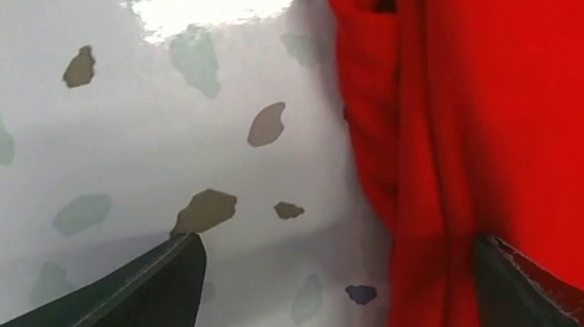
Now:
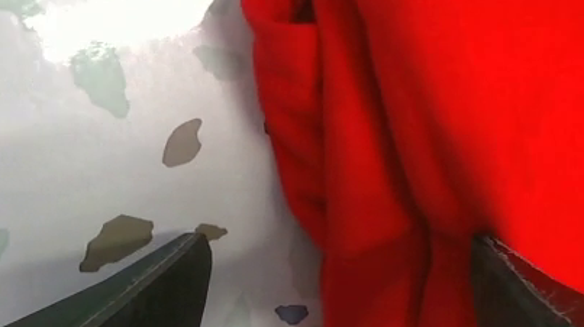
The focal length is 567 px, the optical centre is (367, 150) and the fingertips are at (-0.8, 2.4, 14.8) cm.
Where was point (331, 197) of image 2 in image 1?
[401, 184]
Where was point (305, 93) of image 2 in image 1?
[382, 81]
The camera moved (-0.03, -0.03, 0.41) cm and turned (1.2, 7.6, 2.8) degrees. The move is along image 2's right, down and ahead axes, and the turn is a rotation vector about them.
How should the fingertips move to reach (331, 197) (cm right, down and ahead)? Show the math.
Match in image 1: (401, 184)
Lens distortion: small
With the camera's turn undone = (401, 184) rotated by (-1.2, -7.6, -2.8) degrees = (328, 196)
Disparity in x = 328 - 331 = -3 px, too small to triangulate
Estimated depth ~ 14.5 cm
Right of the camera = (x - centre x) * depth / focal length = (331 - 367) * 14.5 / 567 = -0.9 cm
Down from the camera = (y - centre y) * depth / focal length = (197 - 150) * 14.5 / 567 = 1.2 cm
From the fingertips = (right, down, depth) - fingertips = (-0.9, 1.2, 14.5) - (-0.8, 2.4, 14.8) = (-0.1, -1.2, -0.3) cm
Between the fingers? maybe
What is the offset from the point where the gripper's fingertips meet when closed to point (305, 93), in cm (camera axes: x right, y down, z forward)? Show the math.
Match in image 1: (382, 81)
Lens distortion: small
With the camera's turn undone = (382, 81) rotated by (-1.2, -7.6, -2.8) degrees = (304, 94)
Disparity in x = 304 - 305 = -1 px, too small to triangulate
Estimated depth ~ 14.2 cm
Right of the camera = (x - centre x) * depth / focal length = (305 - 367) * 14.2 / 567 = -1.6 cm
Down from the camera = (y - centre y) * depth / focal length = (93 - 150) * 14.2 / 567 = -1.4 cm
From the fingertips = (right, down, depth) - fingertips = (-1.6, -1.4, 14.2) - (-0.8, 2.4, 14.8) = (-0.8, -3.8, -0.6) cm
Between the fingers? no
